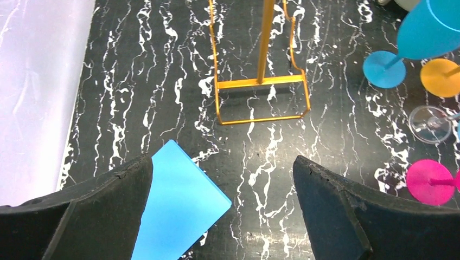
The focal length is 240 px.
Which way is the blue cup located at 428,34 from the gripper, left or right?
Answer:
right
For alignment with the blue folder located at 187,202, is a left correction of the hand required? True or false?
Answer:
true
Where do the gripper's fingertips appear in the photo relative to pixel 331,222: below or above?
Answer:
above
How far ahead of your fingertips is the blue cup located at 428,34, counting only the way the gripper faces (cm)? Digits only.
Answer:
19.8
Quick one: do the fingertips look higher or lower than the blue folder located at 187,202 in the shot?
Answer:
higher
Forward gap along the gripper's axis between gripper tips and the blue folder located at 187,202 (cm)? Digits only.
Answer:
8.2
